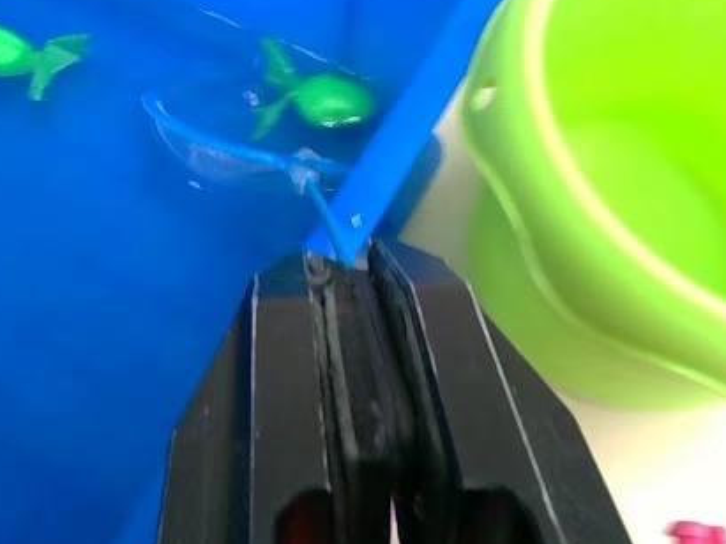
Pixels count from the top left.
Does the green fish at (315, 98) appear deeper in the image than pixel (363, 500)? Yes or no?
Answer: Yes.
